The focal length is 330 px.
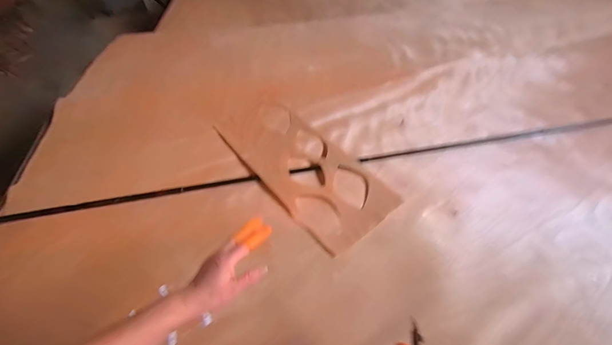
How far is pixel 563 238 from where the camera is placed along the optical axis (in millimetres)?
749

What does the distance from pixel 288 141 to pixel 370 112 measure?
0.29 meters

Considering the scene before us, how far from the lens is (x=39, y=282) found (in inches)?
32.87

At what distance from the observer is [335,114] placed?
108.9 centimetres

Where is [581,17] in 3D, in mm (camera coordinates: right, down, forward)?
(1179, -661, 1421)

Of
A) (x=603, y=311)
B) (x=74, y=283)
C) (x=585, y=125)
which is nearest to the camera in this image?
(x=603, y=311)

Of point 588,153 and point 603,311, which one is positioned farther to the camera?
point 588,153

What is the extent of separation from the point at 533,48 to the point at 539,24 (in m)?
0.21

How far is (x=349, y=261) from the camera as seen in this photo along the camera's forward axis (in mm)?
752

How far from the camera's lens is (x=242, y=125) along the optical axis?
1087 millimetres

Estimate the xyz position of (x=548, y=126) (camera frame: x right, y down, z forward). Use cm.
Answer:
(71.2, -13.4, 97.8)

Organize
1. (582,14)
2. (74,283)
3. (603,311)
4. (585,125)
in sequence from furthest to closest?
(582,14) → (585,125) → (74,283) → (603,311)

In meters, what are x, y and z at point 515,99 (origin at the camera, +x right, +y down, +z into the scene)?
(0.667, -0.233, 1.061)

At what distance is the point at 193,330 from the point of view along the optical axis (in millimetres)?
695

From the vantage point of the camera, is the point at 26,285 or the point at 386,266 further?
the point at 26,285

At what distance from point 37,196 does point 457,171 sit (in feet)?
4.00

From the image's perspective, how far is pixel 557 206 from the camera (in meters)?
0.80

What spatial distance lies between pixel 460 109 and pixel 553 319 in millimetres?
627

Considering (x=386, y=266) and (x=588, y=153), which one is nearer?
(x=386, y=266)

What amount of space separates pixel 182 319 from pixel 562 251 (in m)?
0.78

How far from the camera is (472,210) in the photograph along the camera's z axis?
0.81 m

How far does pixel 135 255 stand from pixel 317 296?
45.7cm

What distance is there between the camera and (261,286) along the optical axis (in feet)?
2.38
